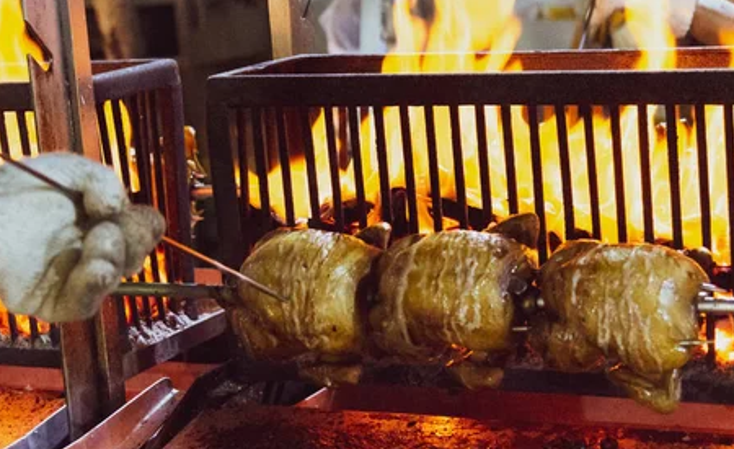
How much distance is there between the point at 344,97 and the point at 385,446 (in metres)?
0.85

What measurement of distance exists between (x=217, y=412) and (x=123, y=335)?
1.15ft

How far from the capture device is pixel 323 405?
3.10m

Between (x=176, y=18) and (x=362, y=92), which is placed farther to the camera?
(x=176, y=18)

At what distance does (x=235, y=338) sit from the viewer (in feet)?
9.72

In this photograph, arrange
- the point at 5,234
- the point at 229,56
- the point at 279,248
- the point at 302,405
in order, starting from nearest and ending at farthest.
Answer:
the point at 5,234
the point at 279,248
the point at 302,405
the point at 229,56

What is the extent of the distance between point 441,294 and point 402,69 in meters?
0.99

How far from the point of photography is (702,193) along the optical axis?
2.47 meters

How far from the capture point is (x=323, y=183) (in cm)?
343

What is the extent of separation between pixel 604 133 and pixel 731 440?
81 centimetres

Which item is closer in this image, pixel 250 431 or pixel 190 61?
pixel 250 431

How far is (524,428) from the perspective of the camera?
276cm

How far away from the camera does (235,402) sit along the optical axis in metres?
3.05

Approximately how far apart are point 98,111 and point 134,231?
44.6 inches

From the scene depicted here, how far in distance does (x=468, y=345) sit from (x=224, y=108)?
2.90 feet

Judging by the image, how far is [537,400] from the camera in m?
2.88

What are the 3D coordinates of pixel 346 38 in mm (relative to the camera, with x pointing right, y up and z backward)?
(-129, 1179, -7116)

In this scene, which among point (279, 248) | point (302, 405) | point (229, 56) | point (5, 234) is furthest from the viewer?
point (229, 56)

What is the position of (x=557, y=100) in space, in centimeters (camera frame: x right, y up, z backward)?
(42, 27, -248)

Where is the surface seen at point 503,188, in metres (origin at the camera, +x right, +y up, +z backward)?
(0.36, 0.09, -2.94)

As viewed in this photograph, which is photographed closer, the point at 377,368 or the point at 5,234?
the point at 5,234

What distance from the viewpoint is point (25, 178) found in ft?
6.42

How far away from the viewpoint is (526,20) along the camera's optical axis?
7.10 meters
